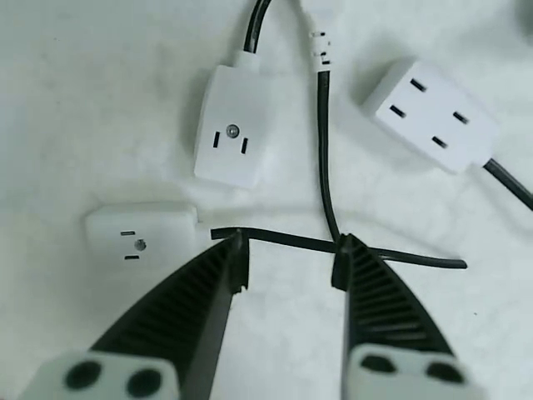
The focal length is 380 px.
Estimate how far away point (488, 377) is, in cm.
20.9
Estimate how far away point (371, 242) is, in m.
0.191
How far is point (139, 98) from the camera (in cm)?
17.7
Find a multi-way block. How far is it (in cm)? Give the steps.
Location: (429, 112)
Edge pixels: (384, 78), (489, 159)
Apparent size = √((489 - 384)² + (159 - 78)²) = 133 px
Real size ≈ 5.7 cm
Depth = focal length · real size / apparent size = 380 · 5.7 / 133 = 16.3 cm
